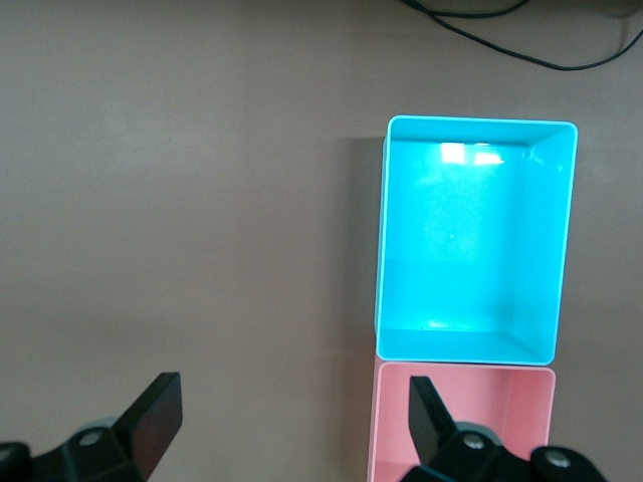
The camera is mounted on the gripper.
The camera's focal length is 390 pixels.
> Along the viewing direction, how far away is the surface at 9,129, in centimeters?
58.7 cm
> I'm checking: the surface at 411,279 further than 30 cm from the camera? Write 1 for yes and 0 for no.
1
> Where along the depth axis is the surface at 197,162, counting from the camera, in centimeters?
59.1 cm
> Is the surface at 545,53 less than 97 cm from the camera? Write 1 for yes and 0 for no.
1
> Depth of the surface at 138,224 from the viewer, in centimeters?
60.1 cm
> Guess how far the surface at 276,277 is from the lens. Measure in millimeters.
608 mm
